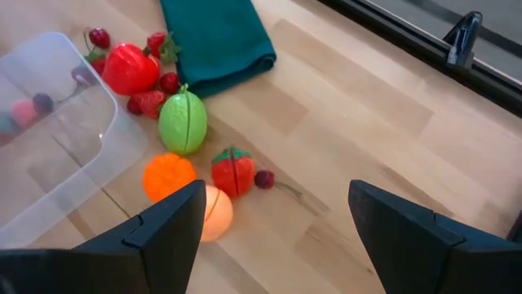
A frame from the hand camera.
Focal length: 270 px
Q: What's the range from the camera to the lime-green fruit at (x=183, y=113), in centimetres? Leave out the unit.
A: 26.7
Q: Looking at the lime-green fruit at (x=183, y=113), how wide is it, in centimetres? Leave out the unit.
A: 5.6
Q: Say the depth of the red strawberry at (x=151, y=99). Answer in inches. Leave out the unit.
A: 11.5
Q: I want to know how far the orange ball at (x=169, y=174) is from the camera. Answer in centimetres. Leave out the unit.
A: 25.5
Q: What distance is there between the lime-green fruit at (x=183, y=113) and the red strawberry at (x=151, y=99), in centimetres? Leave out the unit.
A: 5.4
